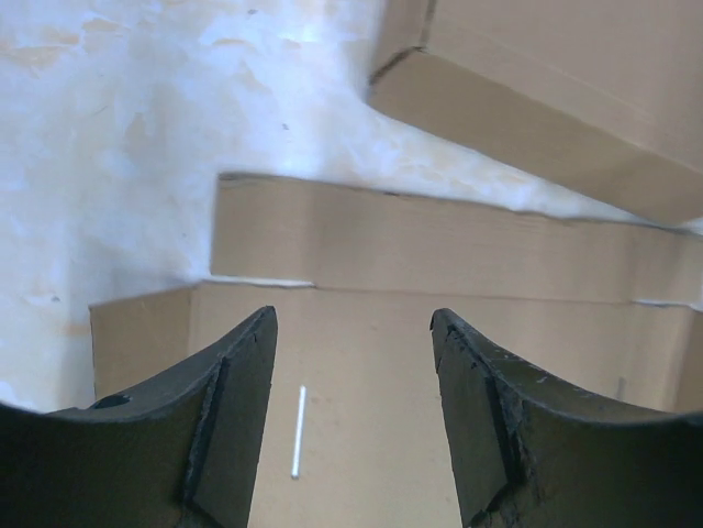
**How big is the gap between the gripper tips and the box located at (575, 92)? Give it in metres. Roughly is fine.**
approx. 0.16 metres

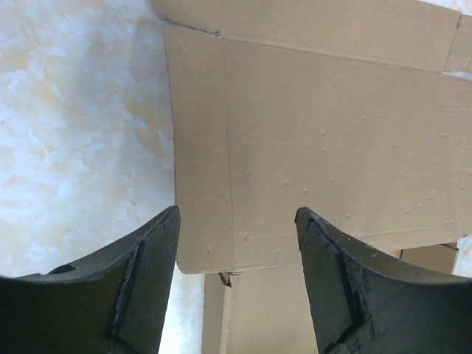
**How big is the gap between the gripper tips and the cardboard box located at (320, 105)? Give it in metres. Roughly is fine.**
approx. 0.15 metres

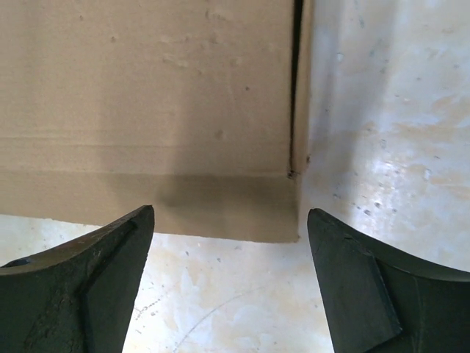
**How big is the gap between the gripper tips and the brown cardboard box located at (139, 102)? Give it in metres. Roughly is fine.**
approx. 0.07 metres

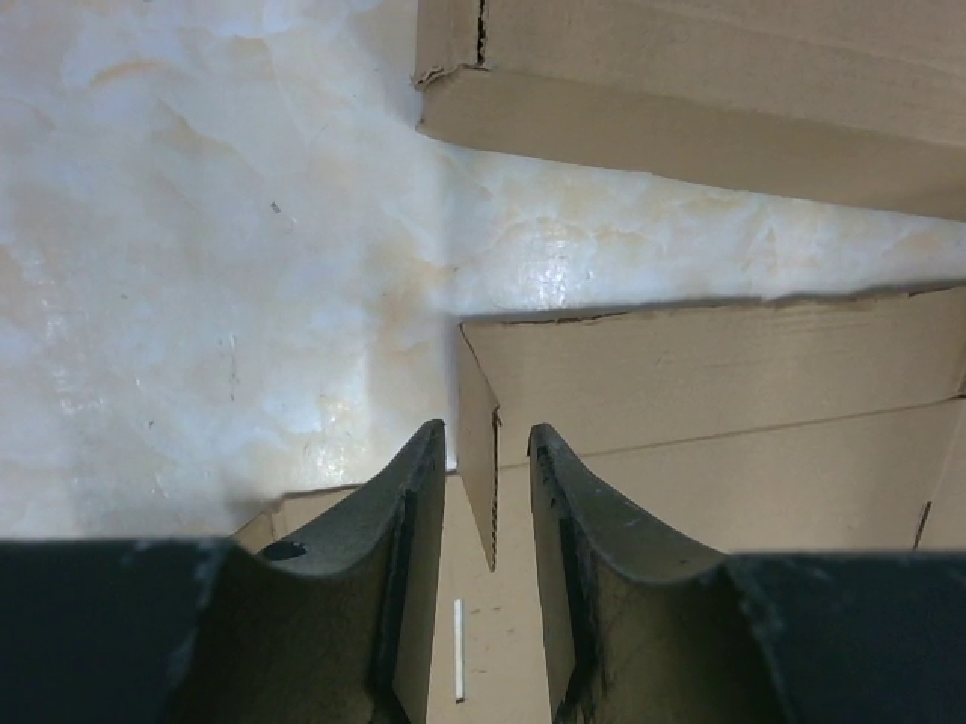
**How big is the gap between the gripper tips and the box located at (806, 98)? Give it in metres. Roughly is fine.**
approx. 0.11 metres

